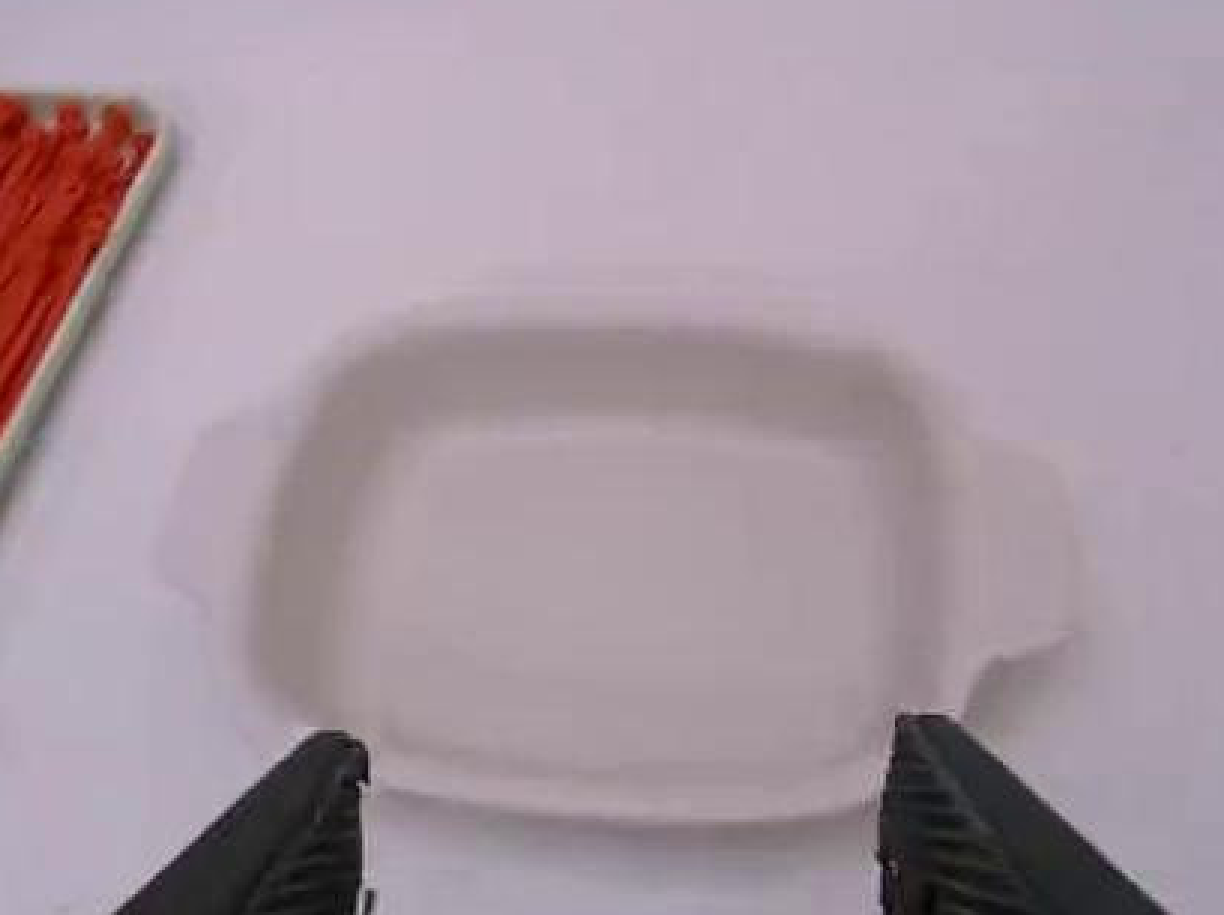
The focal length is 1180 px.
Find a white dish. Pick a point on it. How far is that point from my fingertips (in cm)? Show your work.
Where the fingertips would meet: at (631, 787), depth ≈ 9.5 cm
White dish: at (623, 557), depth ≈ 34.2 cm
Forward = object depth − fingertip depth = 34.2 − 9.5 = 24.7 cm
Right of the fingertips ≈ -0.1 cm
Down from the fingertips ≈ 2.3 cm
Distance = √(forward² + right² + down²) = √(24.7² + (-0.1)² + 2.3²) = 24.8 cm
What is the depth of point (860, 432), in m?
0.346
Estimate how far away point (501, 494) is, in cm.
35.8
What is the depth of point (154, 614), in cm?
34.8
